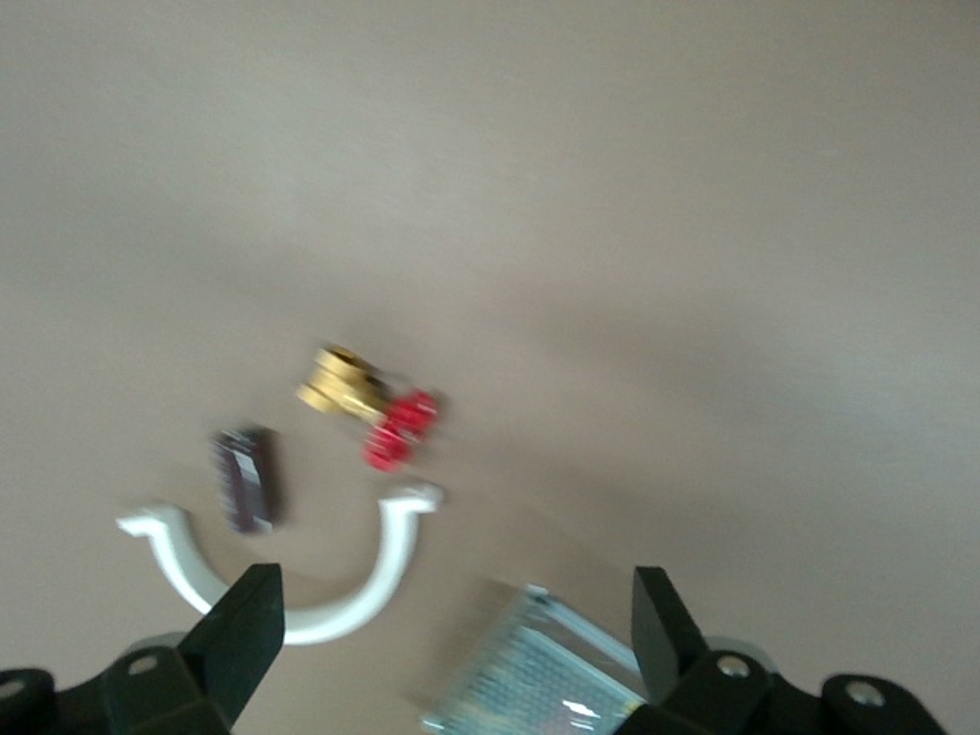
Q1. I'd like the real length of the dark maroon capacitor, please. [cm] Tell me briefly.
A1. About 6.4 centimetres, I think.

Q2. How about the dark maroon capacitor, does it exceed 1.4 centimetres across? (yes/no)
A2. yes

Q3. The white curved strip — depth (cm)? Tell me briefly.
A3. Close to 37.4 centimetres.

